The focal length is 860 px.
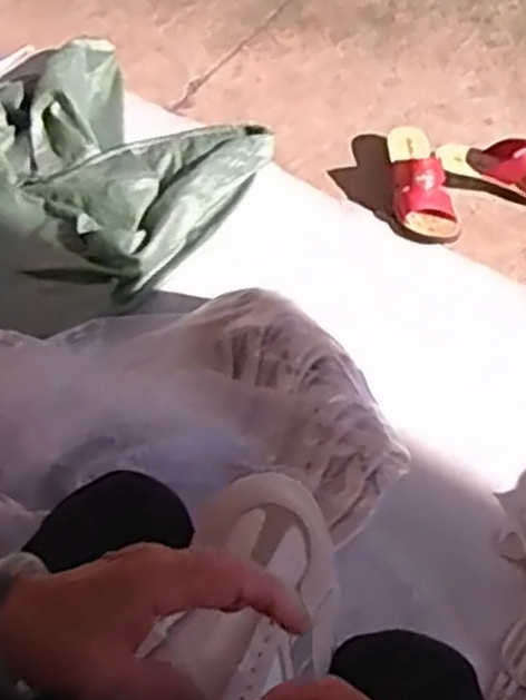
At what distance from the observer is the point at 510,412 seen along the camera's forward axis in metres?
1.130

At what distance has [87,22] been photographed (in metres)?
1.613

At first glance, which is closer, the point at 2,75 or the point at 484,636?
the point at 484,636

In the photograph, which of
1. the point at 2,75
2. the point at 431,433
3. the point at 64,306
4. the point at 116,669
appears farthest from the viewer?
the point at 2,75

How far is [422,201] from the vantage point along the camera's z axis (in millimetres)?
1271

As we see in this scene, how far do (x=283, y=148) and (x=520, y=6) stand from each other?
61.2 centimetres

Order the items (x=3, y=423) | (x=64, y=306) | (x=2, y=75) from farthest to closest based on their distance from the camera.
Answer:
(x=2, y=75) → (x=64, y=306) → (x=3, y=423)

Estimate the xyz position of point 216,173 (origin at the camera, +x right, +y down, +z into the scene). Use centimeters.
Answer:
(-7.0, -26.7, 131.6)

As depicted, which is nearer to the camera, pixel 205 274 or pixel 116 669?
pixel 116 669

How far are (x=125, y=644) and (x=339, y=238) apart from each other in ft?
3.271

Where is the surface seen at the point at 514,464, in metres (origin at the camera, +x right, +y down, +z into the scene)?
(0.313, 0.143, 1.077)

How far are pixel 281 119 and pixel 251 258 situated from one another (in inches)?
12.35

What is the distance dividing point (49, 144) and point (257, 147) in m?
0.334

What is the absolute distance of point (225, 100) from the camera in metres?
1.478

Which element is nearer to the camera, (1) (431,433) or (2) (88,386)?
(2) (88,386)

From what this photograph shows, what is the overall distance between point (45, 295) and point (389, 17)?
83.9 centimetres

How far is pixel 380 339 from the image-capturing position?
3.978 feet

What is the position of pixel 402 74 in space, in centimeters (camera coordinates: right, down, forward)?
(24.3, -48.0, 152.8)

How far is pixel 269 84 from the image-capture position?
1.517 m

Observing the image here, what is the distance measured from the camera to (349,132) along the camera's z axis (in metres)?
1.432

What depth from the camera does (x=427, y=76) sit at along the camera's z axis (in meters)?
1.525

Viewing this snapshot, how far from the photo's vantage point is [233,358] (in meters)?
1.002

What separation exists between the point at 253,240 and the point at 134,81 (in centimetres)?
43.2
